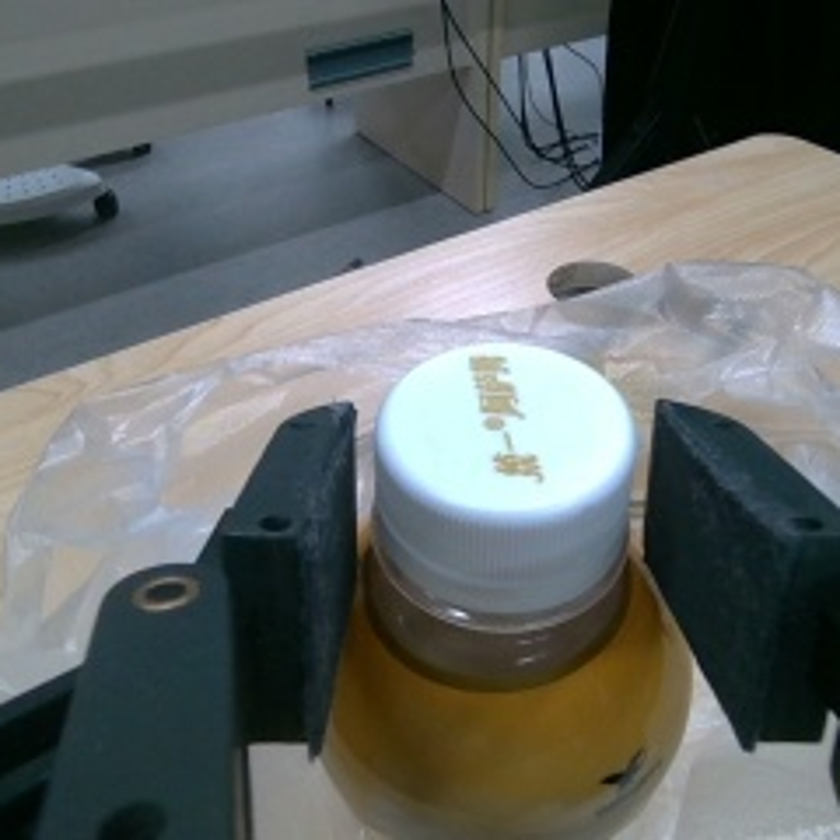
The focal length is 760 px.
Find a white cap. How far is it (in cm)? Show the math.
Position in the image: (502, 421)
Endpoints: (498, 611), (509, 345)
Span in the image = √((509 − 498)² + (611 − 345)²) = 266 px
Actual span ≈ 2.7 cm
Depth = focal length × actual span / span in the image = 760 × 2.7 / 266 = 7.7 cm
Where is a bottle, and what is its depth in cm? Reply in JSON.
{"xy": [512, 677], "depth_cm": 7.8}
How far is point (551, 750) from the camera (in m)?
0.078
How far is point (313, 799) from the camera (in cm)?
14.6
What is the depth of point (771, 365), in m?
0.246
